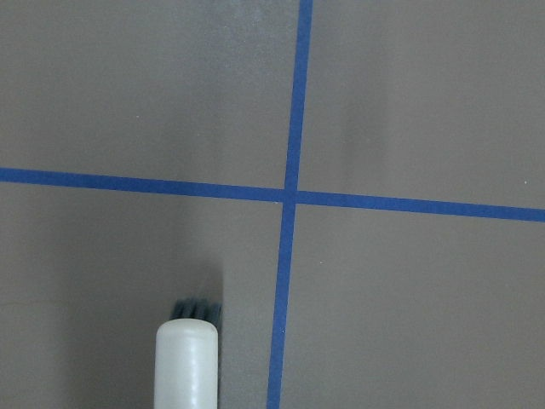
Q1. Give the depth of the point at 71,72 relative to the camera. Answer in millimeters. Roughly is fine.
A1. 282

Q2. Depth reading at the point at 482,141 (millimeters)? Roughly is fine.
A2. 306

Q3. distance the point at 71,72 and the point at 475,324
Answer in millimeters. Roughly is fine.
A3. 359

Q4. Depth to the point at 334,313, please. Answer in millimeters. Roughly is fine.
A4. 301

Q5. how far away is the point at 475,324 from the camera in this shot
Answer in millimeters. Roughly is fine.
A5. 310

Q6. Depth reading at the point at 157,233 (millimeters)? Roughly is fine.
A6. 290

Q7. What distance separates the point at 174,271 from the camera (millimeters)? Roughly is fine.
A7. 291

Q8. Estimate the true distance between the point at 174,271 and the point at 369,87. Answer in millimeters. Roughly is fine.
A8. 201

